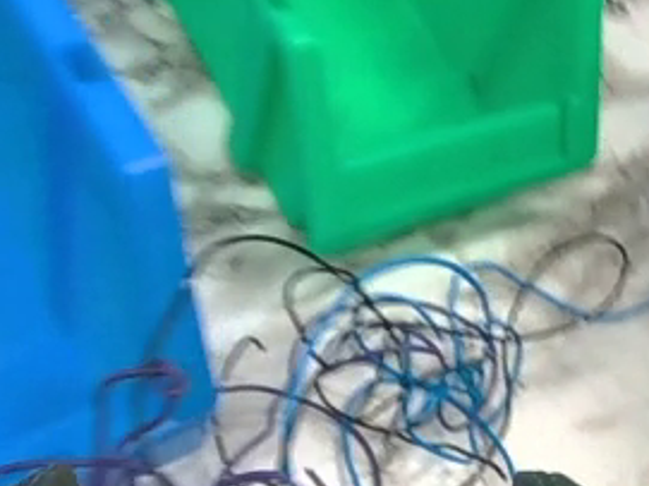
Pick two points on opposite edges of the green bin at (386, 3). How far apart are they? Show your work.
Physical size ~ 15.1 cm
Opposite edges: (183, 22), (599, 22)
Size in the image = 599 - 183 = 416 px
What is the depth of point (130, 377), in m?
0.227
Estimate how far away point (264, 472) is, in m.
0.294
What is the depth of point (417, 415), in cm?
31.6
